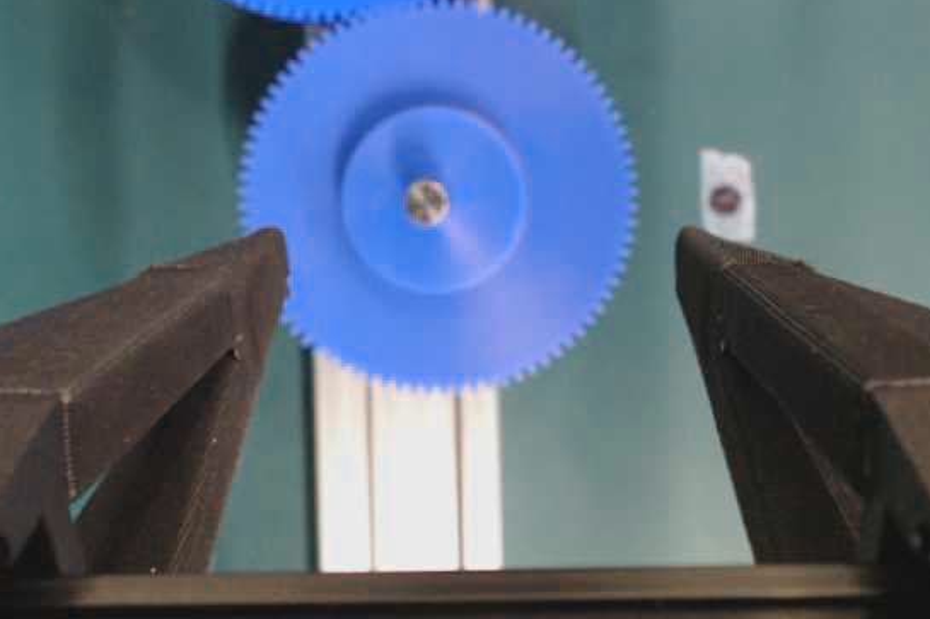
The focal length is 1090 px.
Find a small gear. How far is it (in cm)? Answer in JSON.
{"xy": [439, 154], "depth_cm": 33.9}
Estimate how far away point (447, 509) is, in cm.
40.1
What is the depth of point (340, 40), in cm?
34.9
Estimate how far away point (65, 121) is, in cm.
40.8
